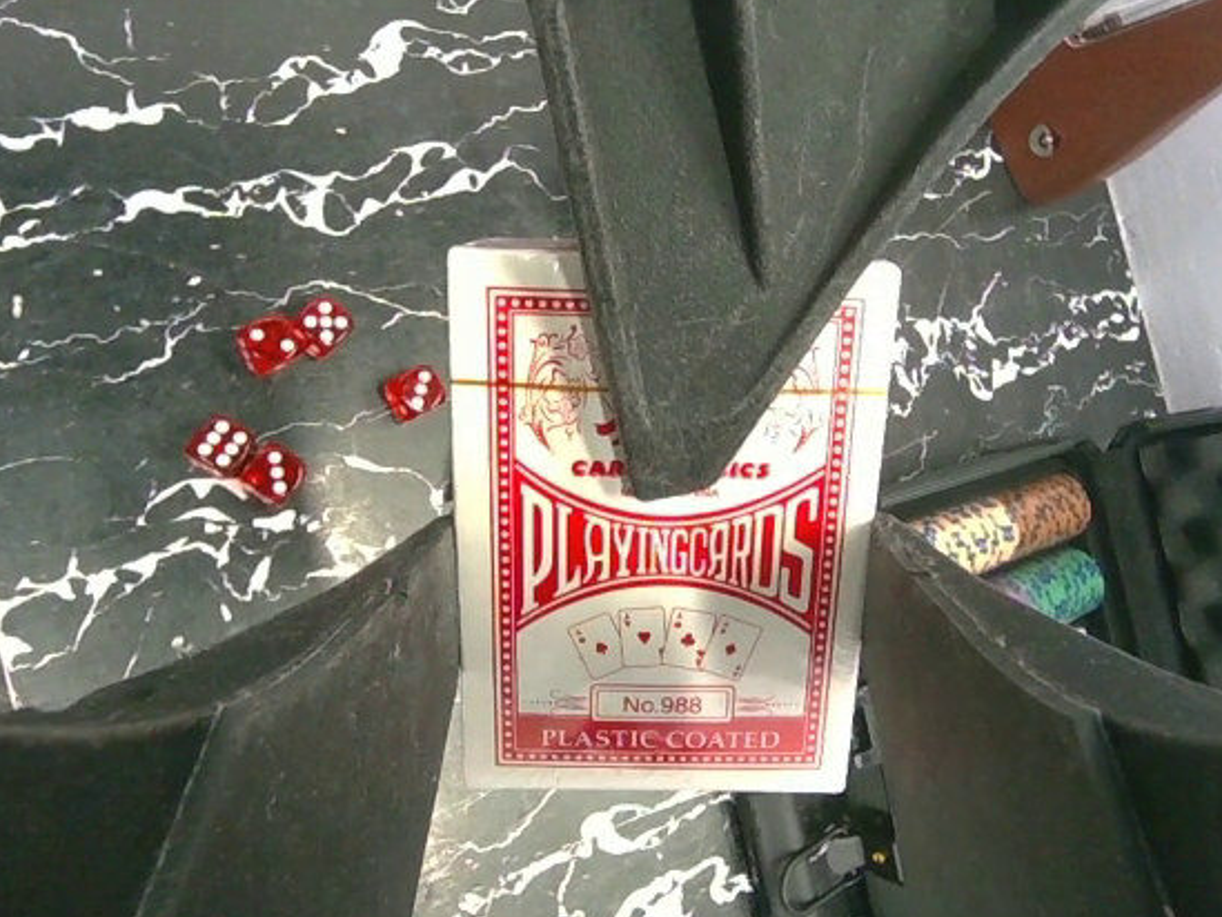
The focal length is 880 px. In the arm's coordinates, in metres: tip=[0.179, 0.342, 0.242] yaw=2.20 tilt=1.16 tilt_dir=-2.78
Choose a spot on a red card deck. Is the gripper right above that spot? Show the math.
Red card deck: pixel (655, 644)
Where the gripper would land: (664, 534)
Offset right in the picture ~ -0.004 m
Offset up in the picture ~ -0.018 m
Picture right, in the arm's axes = (cos(yaw), sin(yaw)) = (cos(2.20), sin(2.20)) = (-0.589, 0.808)
Picture up, in the arm's axes = (-sin(yaw), cos(yaw)) = (-0.808, -0.589)
Move = offset right * picture right + offset up * picture up = -0.004 * (-0.589, 0.808) + (-0.018) * (-0.808, -0.589) = (0.017, 0.007) m
Target = tip + move = (0.179, 0.342) + (0.017, 0.007) = (0.196, 0.349) m
Distance to move = sqrt(0.017**2 + 0.007**2) = 0.018 m
Lined up (within 0.02 m)? 0.018 < 0.02, so yes
